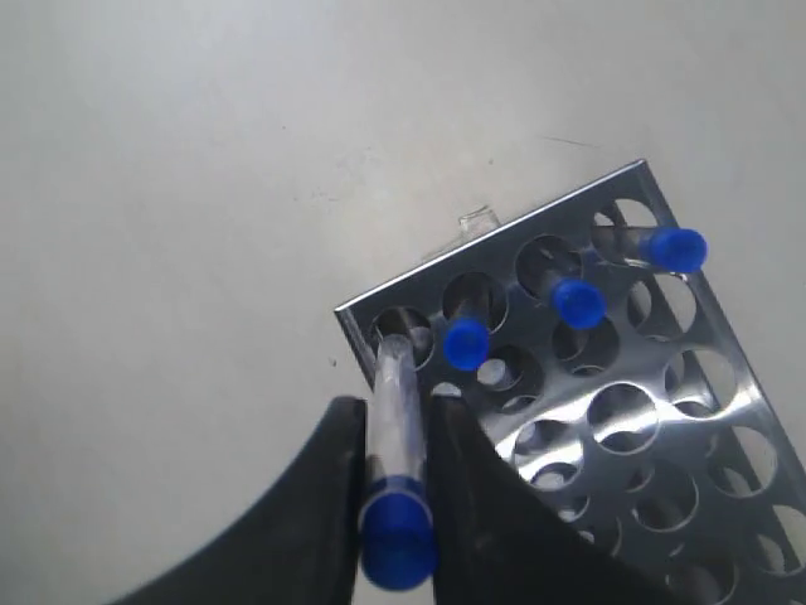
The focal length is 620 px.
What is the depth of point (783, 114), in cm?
27.9
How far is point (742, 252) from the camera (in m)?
0.278
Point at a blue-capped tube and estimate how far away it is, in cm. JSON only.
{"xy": [668, 248], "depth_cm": 15.9}
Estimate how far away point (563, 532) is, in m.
0.074
